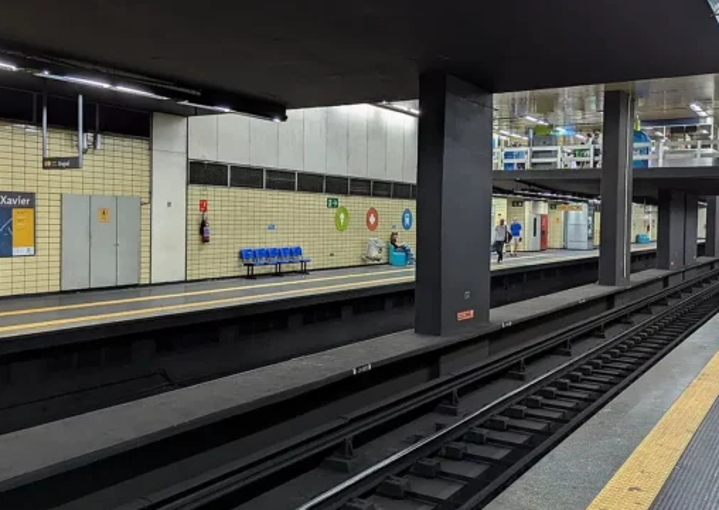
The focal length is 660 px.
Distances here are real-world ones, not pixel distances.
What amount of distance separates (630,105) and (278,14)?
940 centimetres

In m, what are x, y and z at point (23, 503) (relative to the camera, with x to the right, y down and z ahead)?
(-1.96, 1.45, 3.91)

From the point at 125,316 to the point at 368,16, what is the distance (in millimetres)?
4840

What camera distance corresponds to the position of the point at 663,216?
681 inches

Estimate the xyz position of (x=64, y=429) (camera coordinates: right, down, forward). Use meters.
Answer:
(-2.02, 1.19, 4.56)

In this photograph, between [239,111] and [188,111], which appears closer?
[239,111]

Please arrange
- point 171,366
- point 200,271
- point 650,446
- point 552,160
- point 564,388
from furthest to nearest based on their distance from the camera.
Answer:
point 552,160, point 200,271, point 171,366, point 564,388, point 650,446

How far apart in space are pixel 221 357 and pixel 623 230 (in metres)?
7.82

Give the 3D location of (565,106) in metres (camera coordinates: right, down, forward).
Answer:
(4.45, -3.20, 13.99)

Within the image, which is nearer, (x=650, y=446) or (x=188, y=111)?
(x=650, y=446)

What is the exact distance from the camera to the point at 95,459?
13.4 ft

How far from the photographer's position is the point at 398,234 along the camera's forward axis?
1922 centimetres

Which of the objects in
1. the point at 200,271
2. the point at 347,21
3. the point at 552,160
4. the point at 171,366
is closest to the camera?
the point at 347,21

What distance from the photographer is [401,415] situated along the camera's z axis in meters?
5.90

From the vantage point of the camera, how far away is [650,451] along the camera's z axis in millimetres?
3895

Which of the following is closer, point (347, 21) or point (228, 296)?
point (347, 21)

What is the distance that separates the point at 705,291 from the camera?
1540 centimetres

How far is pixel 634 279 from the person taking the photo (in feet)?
45.1

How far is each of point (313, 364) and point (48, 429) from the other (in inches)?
95.2

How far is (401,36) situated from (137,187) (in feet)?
24.4

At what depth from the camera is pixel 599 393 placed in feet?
22.0

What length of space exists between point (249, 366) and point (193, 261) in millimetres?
3724

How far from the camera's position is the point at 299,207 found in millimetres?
15370
